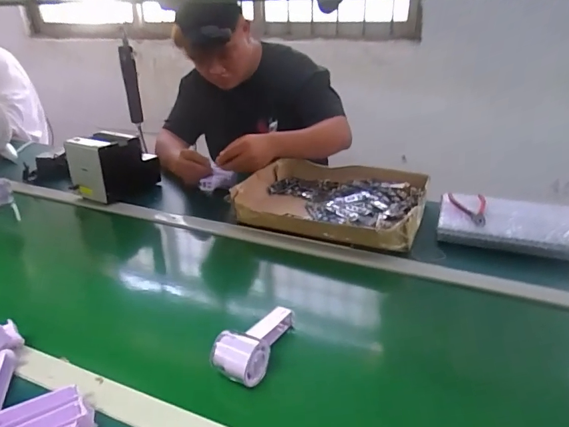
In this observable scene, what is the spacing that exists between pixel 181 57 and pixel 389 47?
1087 millimetres

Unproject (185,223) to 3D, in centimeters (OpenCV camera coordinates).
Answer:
(-22.3, 2.3, 98.3)

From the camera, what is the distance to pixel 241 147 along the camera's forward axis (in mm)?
1064

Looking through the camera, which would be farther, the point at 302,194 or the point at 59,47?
the point at 59,47

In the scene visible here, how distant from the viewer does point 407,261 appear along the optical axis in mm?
809

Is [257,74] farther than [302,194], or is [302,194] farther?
[257,74]

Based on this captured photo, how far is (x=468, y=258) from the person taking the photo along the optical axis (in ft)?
2.723

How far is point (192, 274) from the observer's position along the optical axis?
2522 millimetres

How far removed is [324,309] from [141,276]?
3.794 feet

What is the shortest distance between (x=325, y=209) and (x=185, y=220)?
0.319 meters

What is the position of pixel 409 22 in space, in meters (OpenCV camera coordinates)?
(0.561, -0.863, 1.956)

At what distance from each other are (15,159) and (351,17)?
1545 mm

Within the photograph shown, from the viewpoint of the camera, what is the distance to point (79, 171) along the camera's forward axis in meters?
1.064

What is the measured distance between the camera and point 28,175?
121.3 cm

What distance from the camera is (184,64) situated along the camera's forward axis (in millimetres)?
2373

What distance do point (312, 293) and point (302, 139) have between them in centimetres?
121.6

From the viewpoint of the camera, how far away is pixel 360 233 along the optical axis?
0.794 m

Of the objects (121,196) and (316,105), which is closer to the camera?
(121,196)

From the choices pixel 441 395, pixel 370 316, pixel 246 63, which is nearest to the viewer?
pixel 441 395

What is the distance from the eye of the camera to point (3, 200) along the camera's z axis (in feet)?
3.583

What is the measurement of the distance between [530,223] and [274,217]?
0.507 m

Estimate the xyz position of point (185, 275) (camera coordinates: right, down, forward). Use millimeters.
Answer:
(-574, 364, 2526)

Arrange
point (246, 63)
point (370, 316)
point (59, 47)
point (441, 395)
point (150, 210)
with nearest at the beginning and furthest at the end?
1. point (441, 395)
2. point (150, 210)
3. point (246, 63)
4. point (370, 316)
5. point (59, 47)
